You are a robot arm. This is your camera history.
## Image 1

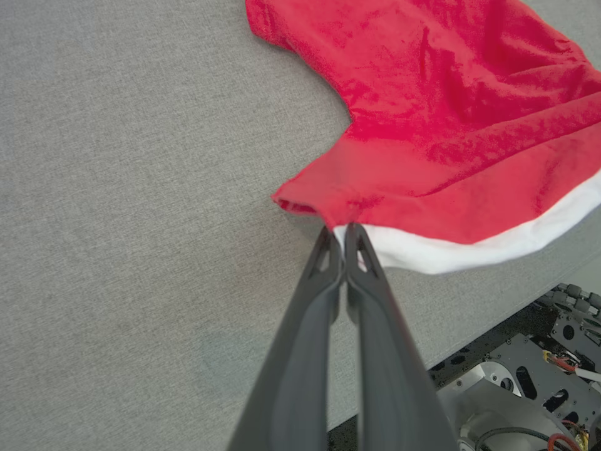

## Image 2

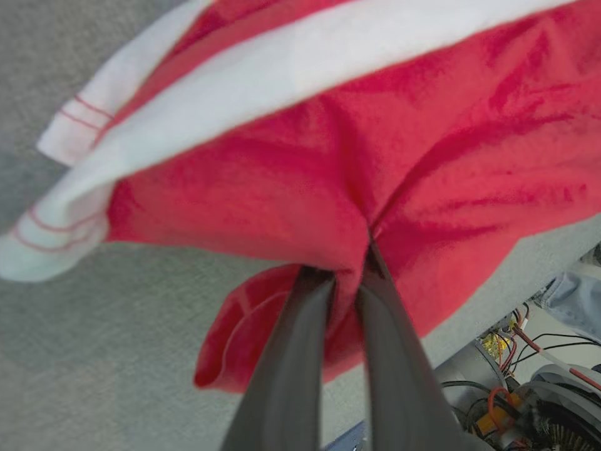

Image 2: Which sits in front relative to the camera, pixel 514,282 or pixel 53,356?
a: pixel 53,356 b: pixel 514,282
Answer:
a
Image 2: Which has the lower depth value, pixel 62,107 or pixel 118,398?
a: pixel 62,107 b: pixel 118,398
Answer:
a
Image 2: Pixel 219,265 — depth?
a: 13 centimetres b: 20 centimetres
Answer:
a
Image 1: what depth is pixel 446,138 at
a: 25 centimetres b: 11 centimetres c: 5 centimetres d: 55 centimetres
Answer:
a
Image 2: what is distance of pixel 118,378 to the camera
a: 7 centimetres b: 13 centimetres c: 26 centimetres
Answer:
b
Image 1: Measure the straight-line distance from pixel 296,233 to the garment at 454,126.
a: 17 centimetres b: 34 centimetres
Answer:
a
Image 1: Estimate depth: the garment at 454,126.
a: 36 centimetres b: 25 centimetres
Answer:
b
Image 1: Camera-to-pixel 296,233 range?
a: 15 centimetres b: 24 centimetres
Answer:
b
